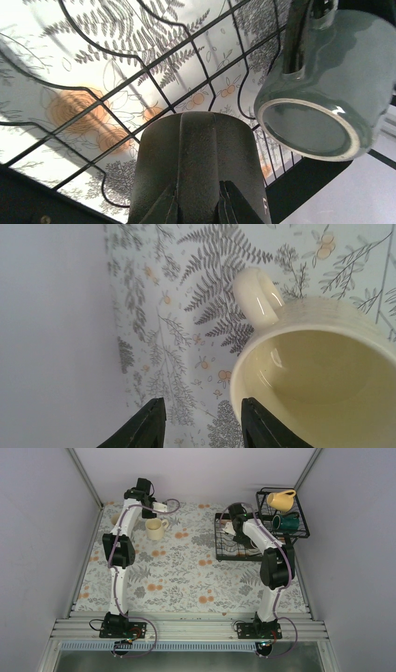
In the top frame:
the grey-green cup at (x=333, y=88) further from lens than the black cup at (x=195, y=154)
Yes.

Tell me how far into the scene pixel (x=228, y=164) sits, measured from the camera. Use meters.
0.108m.

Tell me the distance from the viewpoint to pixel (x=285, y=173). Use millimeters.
342mm.

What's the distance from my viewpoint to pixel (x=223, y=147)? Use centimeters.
11.0cm.

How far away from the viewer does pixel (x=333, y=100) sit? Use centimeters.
13.1cm.

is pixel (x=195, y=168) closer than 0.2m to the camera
Yes.

